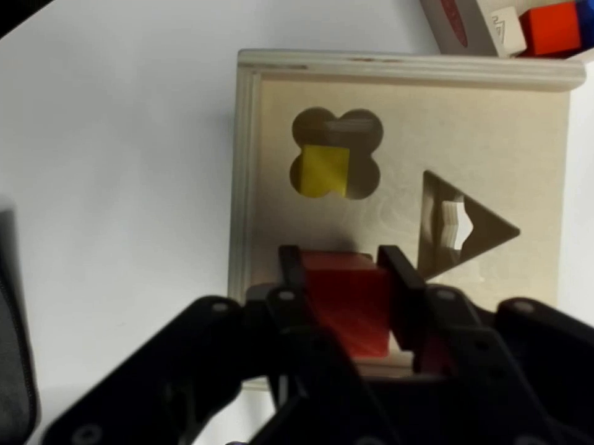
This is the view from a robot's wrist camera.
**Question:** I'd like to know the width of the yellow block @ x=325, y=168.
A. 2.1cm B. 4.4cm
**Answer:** A

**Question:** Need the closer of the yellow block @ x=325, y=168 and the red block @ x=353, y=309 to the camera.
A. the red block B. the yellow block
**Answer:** A

